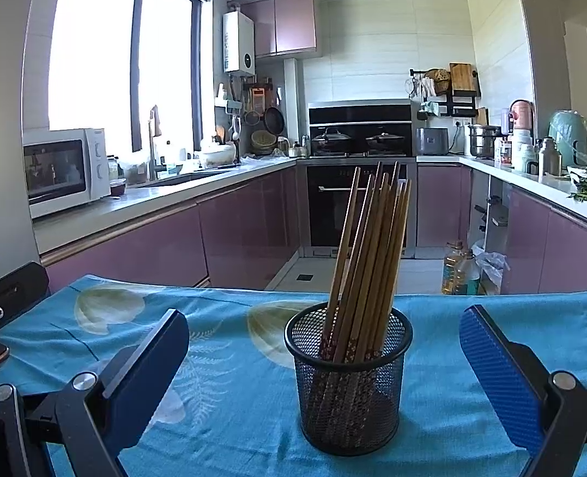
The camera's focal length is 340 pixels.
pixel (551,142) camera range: 40.7 inches
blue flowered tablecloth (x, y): (233,458)
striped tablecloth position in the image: Not in frame
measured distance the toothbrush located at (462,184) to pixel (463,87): Not in the image
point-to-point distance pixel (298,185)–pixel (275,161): 11.9 inches
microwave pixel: (64,169)
